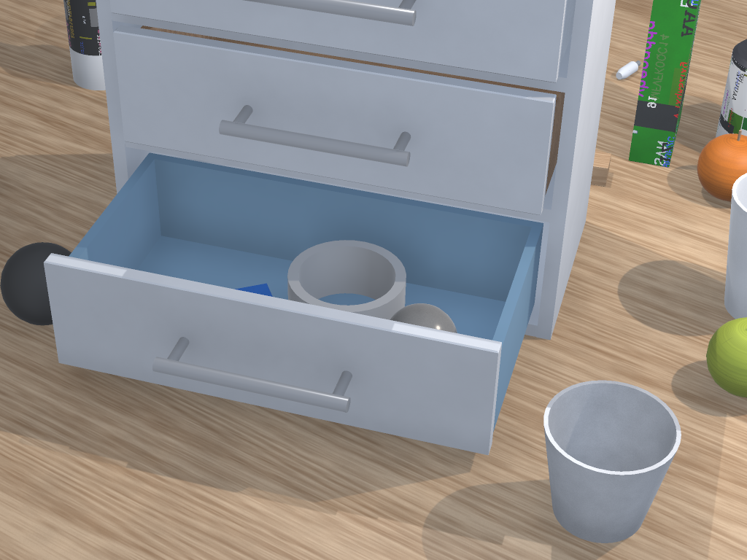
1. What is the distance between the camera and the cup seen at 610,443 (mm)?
roughly 1004 millimetres
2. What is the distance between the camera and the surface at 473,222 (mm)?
roughly 1120 millimetres
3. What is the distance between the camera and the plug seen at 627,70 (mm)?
roughly 1478 millimetres
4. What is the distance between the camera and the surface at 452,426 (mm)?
roughly 1012 millimetres
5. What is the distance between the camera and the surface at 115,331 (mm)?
roughly 1051 millimetres
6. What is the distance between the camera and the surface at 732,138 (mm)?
roughly 1283 millimetres
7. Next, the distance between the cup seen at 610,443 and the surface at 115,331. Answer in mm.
roughly 371 millimetres
